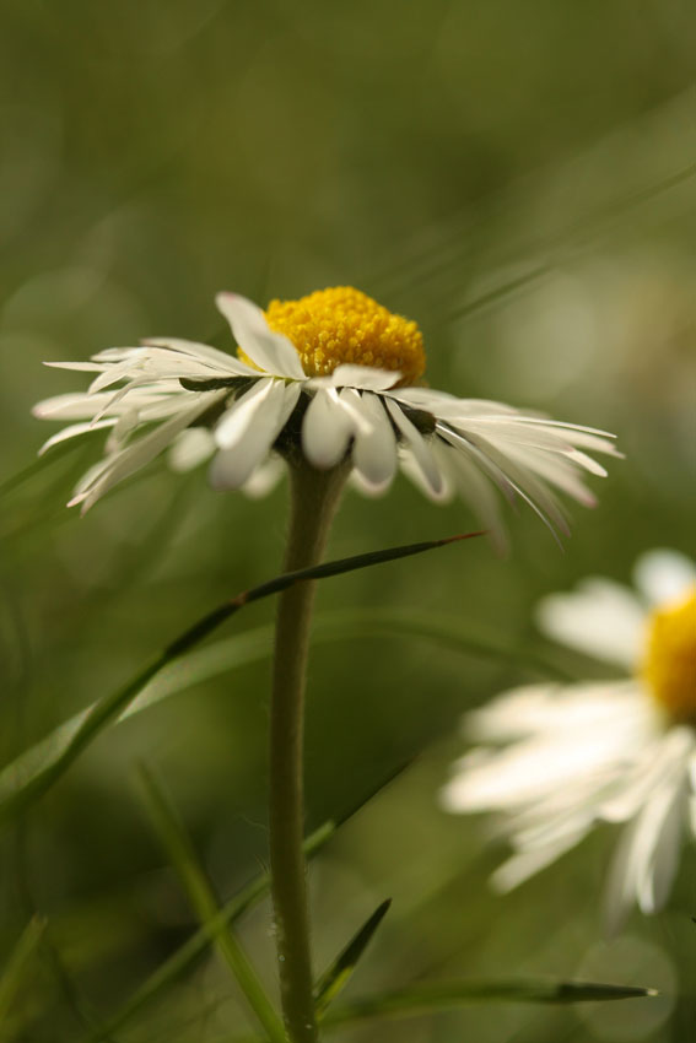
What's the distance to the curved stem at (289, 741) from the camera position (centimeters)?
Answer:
About 6.6 centimeters
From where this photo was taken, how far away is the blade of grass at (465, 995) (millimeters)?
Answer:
About 71 millimeters
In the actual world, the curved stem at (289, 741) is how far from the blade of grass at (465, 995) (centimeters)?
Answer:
About 1.4 centimeters
